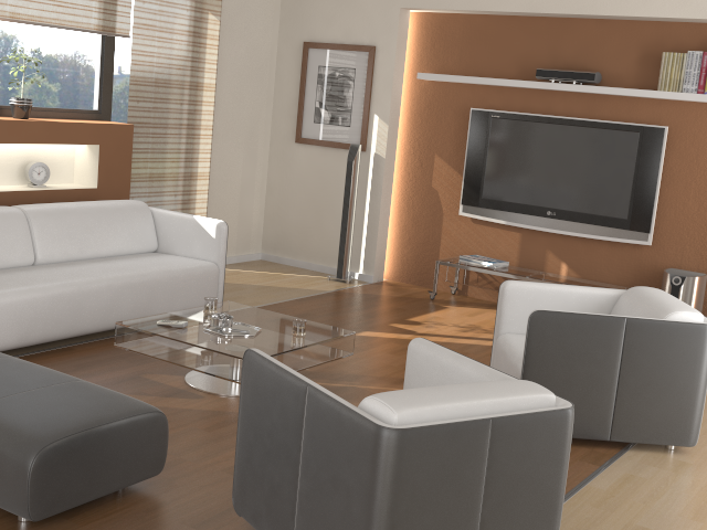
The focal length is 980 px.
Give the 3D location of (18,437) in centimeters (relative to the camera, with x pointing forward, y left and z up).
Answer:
(331, 113, -58)

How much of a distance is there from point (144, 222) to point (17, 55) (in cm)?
137

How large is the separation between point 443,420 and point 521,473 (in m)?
0.34

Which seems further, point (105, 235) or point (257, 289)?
point (257, 289)

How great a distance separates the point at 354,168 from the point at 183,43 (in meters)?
1.70

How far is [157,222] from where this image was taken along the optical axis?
6.82 meters

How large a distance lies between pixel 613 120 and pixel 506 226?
1.20m

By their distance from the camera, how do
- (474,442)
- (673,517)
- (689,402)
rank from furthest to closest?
(689,402) > (673,517) > (474,442)

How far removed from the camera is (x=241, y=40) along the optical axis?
27.3 feet

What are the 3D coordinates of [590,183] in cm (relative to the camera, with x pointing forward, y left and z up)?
(746, -180, 62)

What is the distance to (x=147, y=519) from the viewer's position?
11.5 ft

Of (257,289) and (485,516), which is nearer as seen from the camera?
(485,516)

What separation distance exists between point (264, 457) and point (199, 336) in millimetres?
1710

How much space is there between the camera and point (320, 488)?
300 centimetres

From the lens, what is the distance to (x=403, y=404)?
2.83 metres

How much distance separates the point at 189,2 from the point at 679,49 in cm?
374

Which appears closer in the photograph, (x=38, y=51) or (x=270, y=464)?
(x=270, y=464)

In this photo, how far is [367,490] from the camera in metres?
2.79

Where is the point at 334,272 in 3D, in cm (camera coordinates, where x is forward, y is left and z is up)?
(860, 17, -6)

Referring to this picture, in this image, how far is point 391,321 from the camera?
700cm

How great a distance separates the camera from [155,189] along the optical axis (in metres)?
7.72

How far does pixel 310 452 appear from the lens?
3.05 m

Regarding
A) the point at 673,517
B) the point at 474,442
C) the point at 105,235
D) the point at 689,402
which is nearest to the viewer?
the point at 474,442
